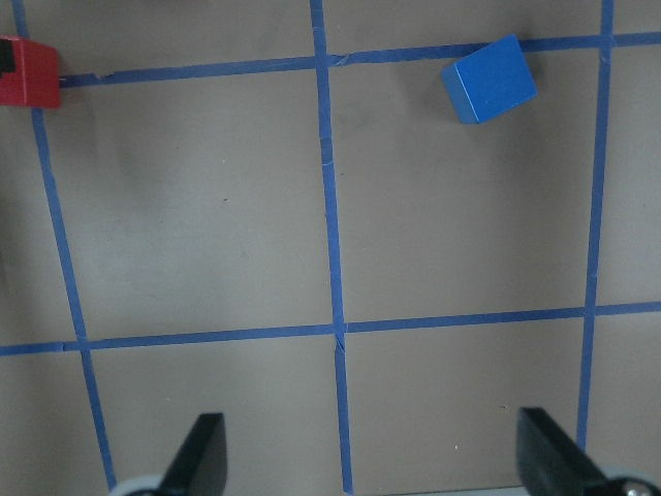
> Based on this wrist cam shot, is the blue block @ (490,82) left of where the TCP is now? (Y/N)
N
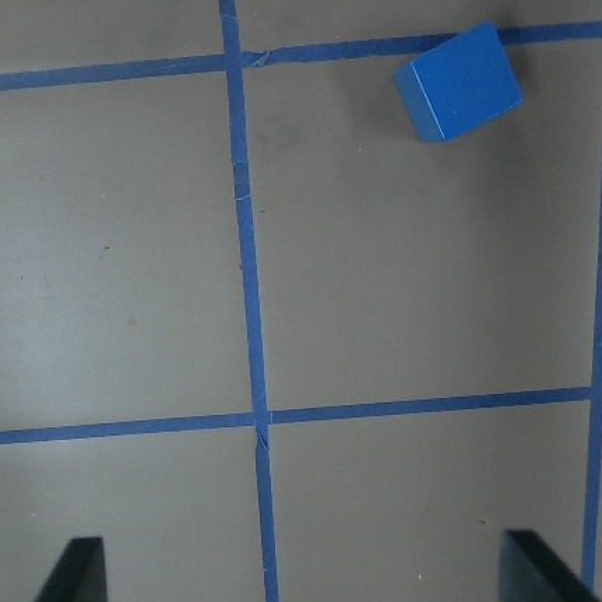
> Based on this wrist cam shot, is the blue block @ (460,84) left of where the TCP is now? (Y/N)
N
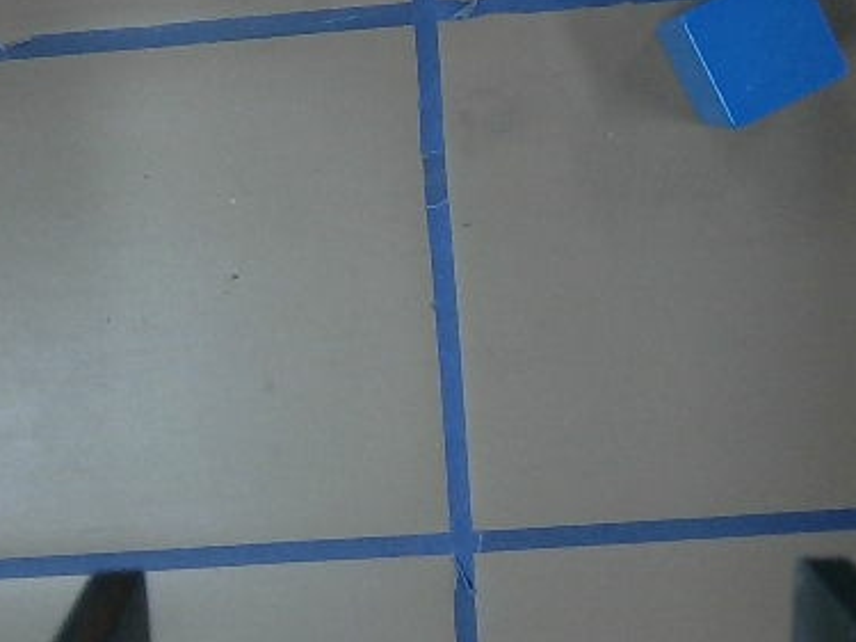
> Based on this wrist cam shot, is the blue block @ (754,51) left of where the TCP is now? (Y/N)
N
